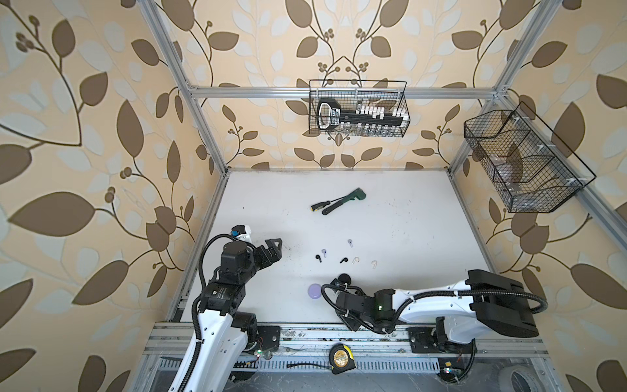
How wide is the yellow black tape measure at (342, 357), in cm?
7.4
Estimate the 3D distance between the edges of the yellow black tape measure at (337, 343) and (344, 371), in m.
0.072
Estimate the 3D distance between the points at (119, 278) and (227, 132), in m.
0.688
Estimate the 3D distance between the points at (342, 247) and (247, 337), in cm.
44.8
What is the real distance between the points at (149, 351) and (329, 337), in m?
0.553
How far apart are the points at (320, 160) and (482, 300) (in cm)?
90.5
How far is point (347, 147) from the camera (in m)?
1.148
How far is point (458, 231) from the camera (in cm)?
100.1
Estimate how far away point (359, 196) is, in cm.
110.6
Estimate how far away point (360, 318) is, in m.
0.609
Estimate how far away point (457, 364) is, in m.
0.715
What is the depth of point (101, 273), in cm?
58.6
